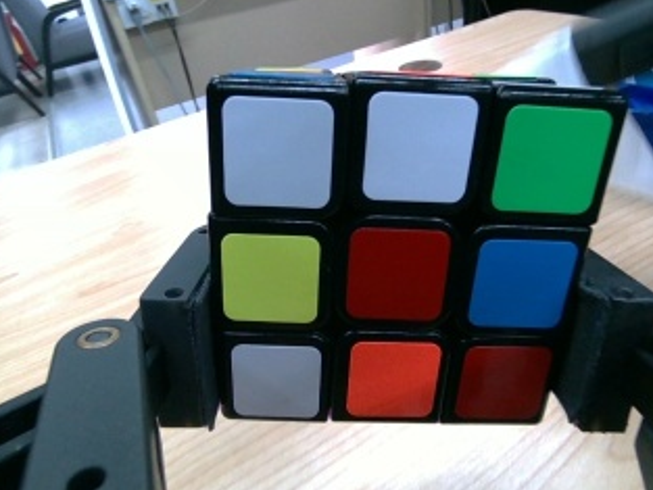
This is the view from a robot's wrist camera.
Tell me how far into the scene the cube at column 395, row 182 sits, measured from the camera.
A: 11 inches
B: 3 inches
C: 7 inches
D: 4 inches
B: 3 inches
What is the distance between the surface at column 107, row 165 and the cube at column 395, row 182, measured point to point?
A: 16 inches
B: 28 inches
A: 16 inches
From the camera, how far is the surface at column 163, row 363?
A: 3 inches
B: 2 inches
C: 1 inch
A: 3 inches
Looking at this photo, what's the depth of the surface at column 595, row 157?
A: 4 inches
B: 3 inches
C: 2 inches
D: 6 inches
B: 3 inches
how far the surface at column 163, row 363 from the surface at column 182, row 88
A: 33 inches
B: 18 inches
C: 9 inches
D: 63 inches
D: 63 inches
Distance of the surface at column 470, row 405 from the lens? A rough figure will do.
3 inches
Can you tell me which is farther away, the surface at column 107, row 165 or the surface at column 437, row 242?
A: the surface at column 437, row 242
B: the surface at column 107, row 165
B: the surface at column 107, row 165
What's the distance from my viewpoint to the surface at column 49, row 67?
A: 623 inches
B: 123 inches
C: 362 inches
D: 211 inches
B: 123 inches
